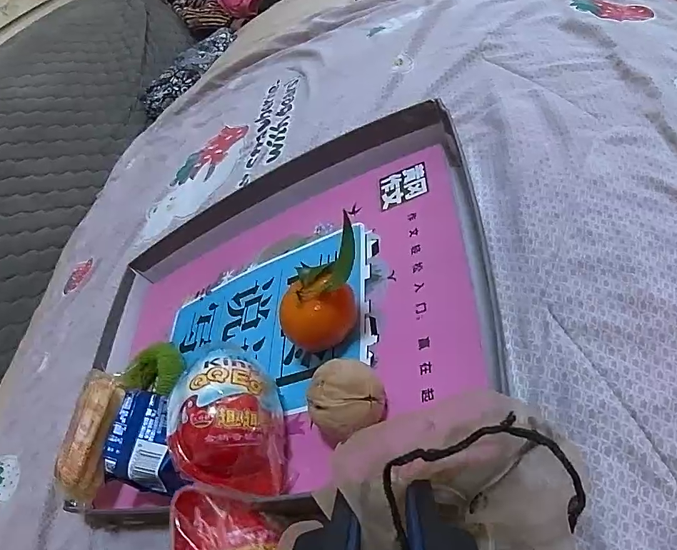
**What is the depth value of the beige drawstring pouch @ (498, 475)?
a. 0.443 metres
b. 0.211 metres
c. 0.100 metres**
c. 0.100 metres

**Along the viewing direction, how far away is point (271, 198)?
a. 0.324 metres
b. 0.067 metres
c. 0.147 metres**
a. 0.324 metres

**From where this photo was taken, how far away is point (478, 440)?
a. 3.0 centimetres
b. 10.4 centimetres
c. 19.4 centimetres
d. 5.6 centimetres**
b. 10.4 centimetres

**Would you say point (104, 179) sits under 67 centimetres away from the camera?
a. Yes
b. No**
b. No

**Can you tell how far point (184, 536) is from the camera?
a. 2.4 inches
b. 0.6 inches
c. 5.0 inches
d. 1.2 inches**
c. 5.0 inches

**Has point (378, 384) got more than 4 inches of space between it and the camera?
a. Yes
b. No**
a. Yes

